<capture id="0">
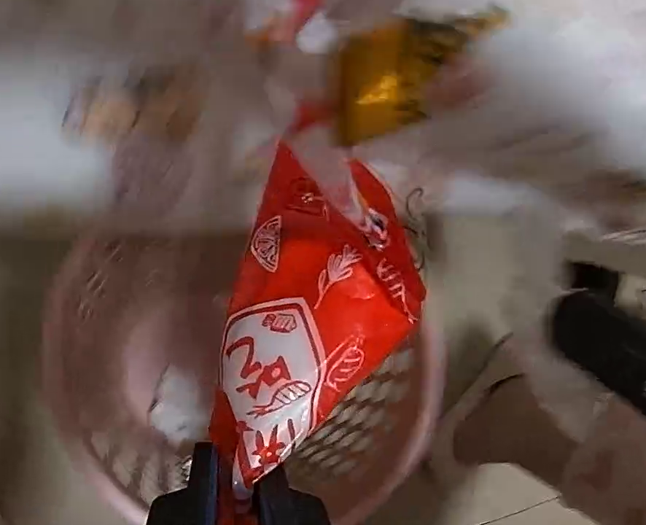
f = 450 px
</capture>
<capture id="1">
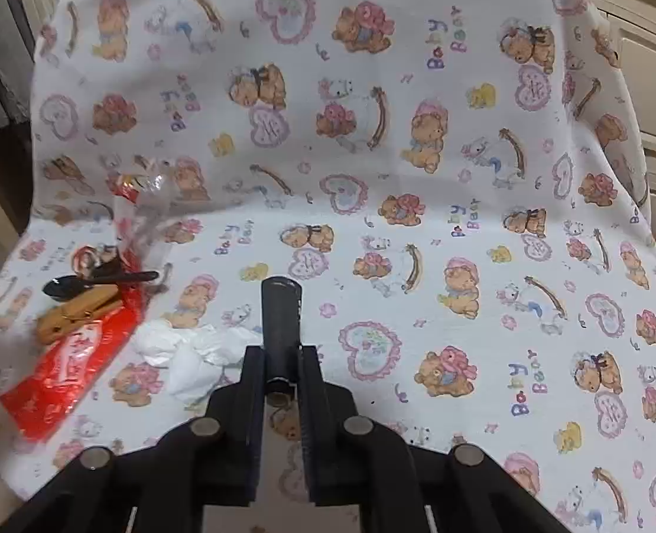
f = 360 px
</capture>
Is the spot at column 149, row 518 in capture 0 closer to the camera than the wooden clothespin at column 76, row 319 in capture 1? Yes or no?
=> Yes.
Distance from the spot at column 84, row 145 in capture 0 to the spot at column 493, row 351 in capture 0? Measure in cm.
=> 60.3 cm.
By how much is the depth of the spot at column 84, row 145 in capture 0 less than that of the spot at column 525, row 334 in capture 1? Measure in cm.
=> 8.0 cm.
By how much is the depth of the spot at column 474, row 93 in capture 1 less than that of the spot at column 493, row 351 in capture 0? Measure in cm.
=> 41.7 cm.
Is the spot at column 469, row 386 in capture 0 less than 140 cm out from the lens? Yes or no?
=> Yes.
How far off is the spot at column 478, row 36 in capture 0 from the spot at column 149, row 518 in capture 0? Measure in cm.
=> 12.0 cm.
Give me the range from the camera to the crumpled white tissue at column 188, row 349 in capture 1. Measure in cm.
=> 17.6 cm.
